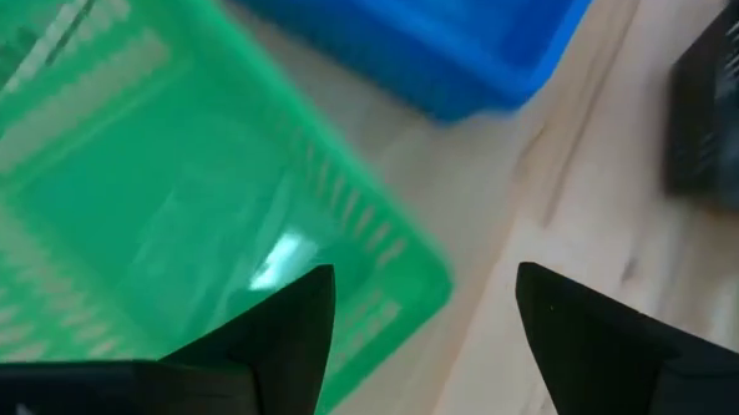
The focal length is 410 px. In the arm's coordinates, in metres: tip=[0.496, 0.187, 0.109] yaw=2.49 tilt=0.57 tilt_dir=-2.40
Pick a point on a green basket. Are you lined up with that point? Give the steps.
Green basket: at (173, 221)
Going straight down, the gripper lands at: (384, 290)
Offset right in the image ≈ -0.114 m
Offset up in the image ≈ 0.037 m
Image right, in the arm's axes = (cos(yaw), sin(yaw)) = (cos(2.49), sin(2.49)) = (-0.795, 0.606)
Image up, in the arm's axes = (-sin(yaw), cos(yaw)) = (-0.606, -0.795)
Move = offset right · image right + offset up · image up = -0.114 · (-0.795, 0.606) + 0.037 · (-0.606, -0.795) = (0.068, -0.098) m
Target = tip + move = (0.496, 0.187) + (0.068, -0.098) = (0.564, 0.089) m
Distance to move = √(0.068² + (-0.098)²) = 0.119 m
Lined up (within 0.02 m)? 0.119 ≥ 0.02, so no
